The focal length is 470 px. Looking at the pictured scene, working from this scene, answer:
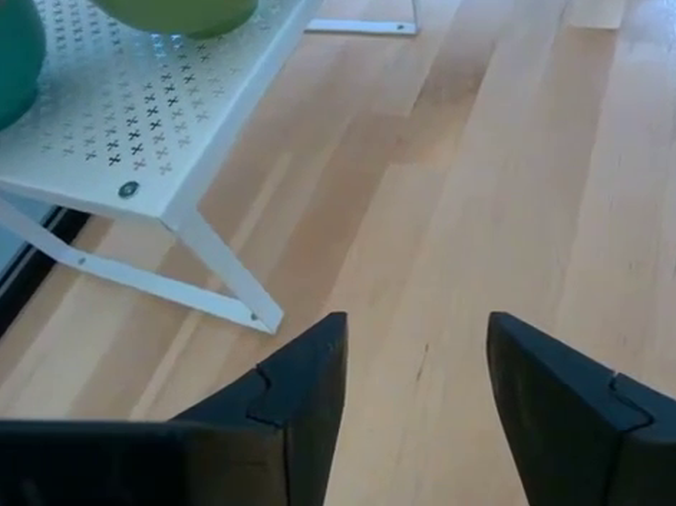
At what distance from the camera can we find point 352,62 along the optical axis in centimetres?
45.5

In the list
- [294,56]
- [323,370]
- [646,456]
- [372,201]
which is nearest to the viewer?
[646,456]

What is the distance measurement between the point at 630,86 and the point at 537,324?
0.225m

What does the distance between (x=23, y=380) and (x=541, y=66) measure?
47.7 centimetres

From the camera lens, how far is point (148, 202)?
0.657ft

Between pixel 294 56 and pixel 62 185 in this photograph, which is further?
pixel 294 56

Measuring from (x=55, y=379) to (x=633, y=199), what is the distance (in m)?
0.422

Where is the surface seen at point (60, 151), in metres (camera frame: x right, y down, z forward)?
(-0.135, -0.050, 0.235)

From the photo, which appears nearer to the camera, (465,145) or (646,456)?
(646,456)

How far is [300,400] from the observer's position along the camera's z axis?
68 millimetres

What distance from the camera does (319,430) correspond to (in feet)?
0.273

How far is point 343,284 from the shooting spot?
0.319 metres

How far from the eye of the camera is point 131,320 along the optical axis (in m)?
0.353

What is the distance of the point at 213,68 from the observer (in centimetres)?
24.3

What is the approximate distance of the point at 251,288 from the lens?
0.269m

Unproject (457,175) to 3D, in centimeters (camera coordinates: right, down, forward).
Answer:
(9.0, -5.8, 34.6)

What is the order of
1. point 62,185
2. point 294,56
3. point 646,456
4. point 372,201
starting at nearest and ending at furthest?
point 646,456, point 62,185, point 372,201, point 294,56

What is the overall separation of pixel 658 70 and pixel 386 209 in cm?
25.1

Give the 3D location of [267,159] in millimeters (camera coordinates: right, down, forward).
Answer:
(-60, -81, 409)

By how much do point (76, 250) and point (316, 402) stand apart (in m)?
0.389

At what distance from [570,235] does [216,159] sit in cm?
22.7

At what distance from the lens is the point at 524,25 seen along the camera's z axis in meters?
0.425

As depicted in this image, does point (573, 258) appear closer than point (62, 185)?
No
